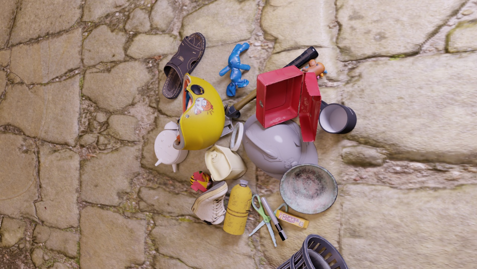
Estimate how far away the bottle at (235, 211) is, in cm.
108.5
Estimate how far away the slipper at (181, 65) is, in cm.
121.8
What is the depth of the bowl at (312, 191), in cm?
95.6
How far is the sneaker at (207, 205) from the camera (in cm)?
108.8
